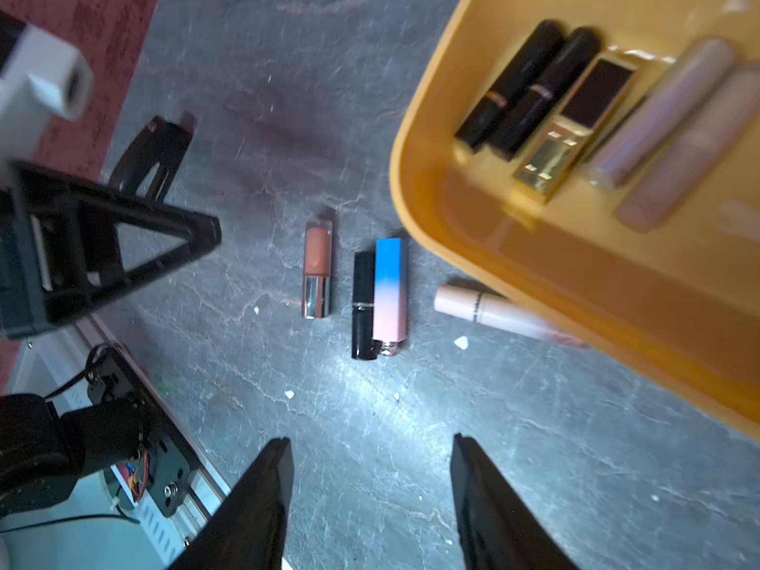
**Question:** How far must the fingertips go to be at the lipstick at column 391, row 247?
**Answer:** 15.7 centimetres

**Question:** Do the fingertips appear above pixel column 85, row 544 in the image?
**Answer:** yes

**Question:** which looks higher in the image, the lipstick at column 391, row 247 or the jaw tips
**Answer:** the lipstick at column 391, row 247

